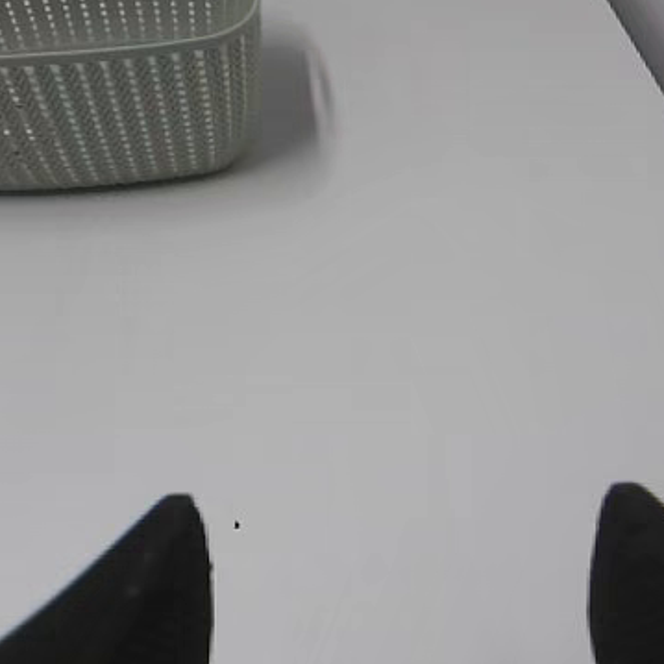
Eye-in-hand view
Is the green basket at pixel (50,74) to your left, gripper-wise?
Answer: Yes.
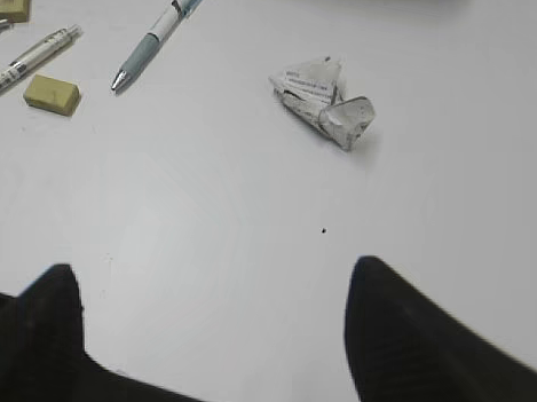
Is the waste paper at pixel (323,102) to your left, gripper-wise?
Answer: No.
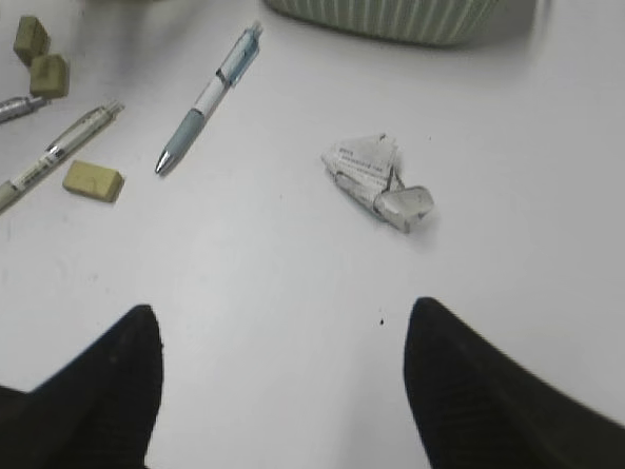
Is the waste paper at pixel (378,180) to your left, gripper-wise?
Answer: No.
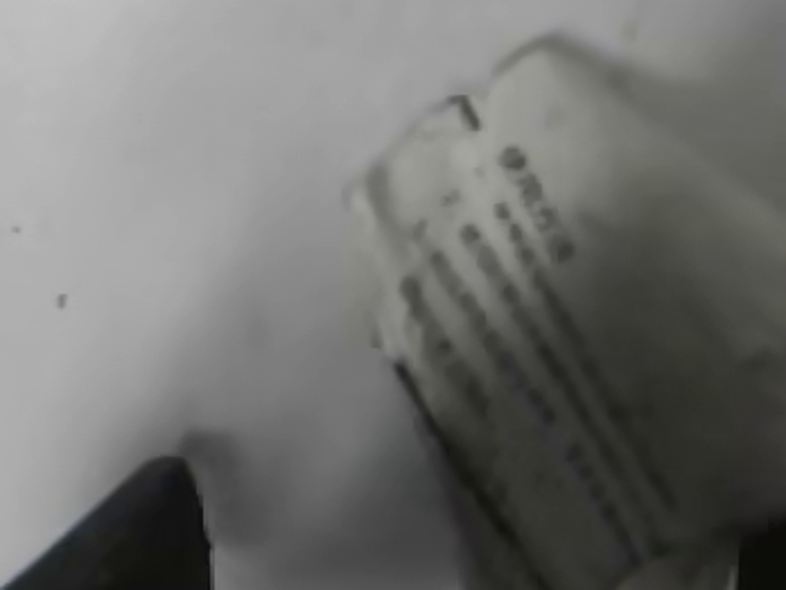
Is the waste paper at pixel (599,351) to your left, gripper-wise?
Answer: No.
